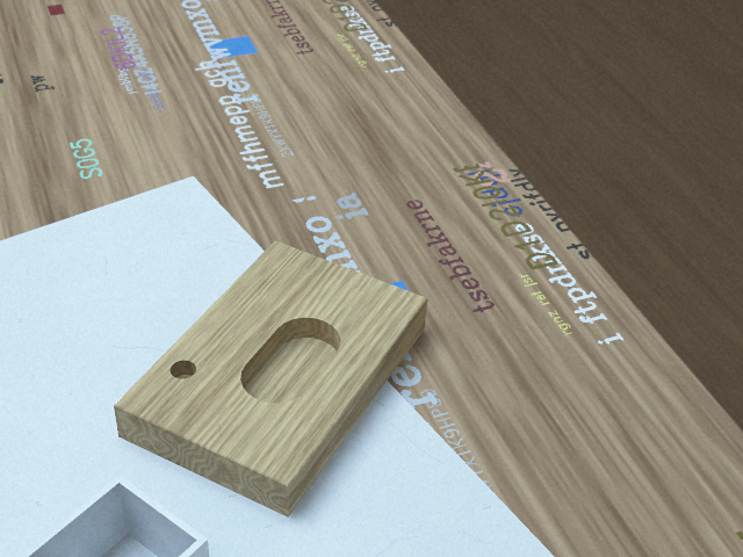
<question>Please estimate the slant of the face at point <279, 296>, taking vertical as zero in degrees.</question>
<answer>90 deg</answer>
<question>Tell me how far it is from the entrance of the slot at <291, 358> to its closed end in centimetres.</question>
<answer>1.2 cm</answer>
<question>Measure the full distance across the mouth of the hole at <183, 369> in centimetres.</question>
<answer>1.0 cm</answer>
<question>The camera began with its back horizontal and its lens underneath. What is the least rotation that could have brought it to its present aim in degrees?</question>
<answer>49 deg</answer>
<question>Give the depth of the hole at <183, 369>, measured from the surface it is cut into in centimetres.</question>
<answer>0.9 cm</answer>
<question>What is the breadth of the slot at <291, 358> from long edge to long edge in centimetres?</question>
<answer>2.9 cm</answer>
